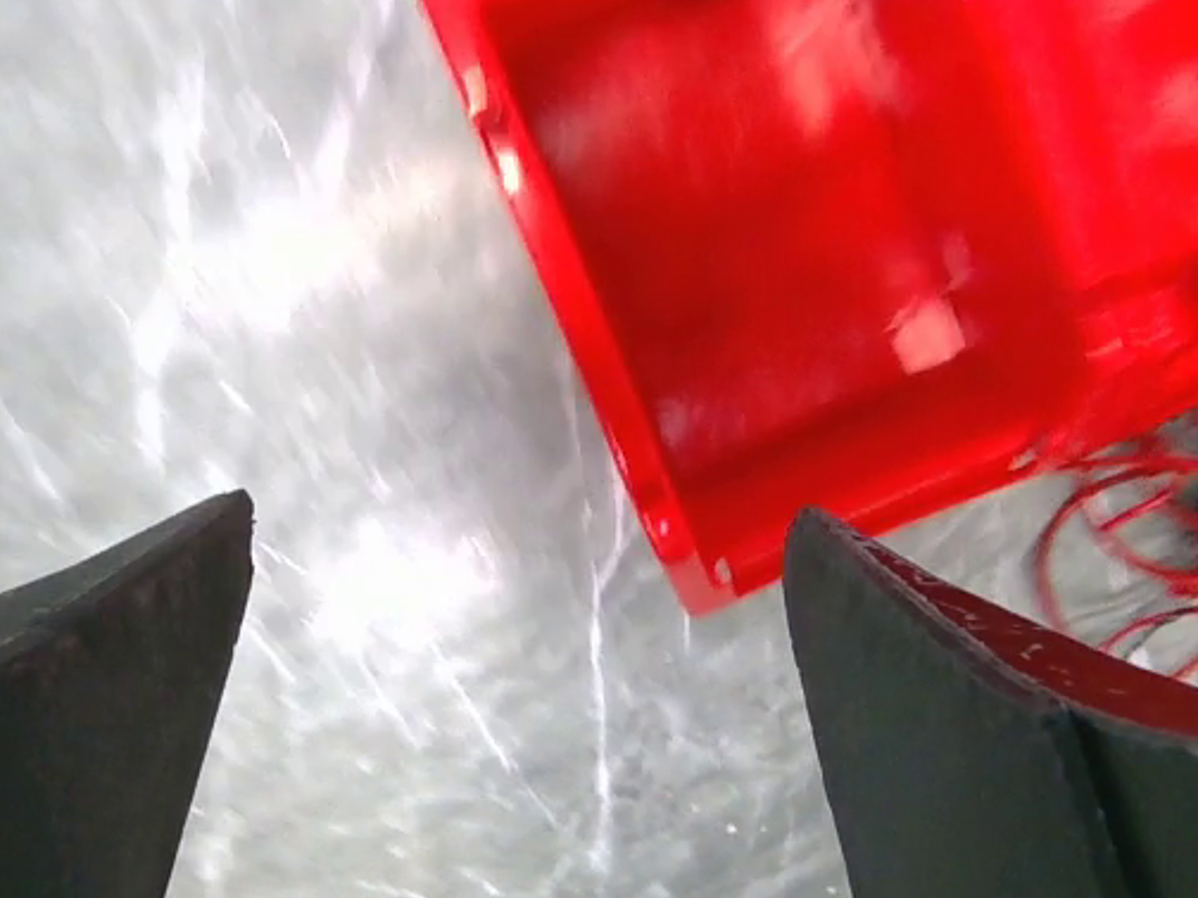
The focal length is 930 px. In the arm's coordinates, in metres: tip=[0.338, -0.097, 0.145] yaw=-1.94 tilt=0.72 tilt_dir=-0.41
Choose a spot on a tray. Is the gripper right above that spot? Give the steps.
Tray: at (866, 238)
Spot straight below the gripper: (520, 392)
Gap right in the picture: about 0.103 m
Gap up in the picture: about 0.049 m
Picture right, in the arm's axes = (cos(yaw), sin(yaw)) = (cos(-1.94), sin(-1.94)) = (-0.361, -0.933)
Picture up, in the arm's axes = (-sin(yaw), cos(yaw)) = (0.933, -0.361)
Move = gap right * picture right + gap up * picture up = 0.103 * (-0.361, -0.933) + 0.049 * (0.933, -0.361) = (0.009, -0.114) m
Target = tip + move = (0.338, -0.097) + (0.009, -0.114) = (0.347, -0.211) m
Distance to move = sqrt(0.009^2 + (-0.114)^2) = 0.114 m
Lined up (within 0.02 m)? 0.114 >= 0.02, so no
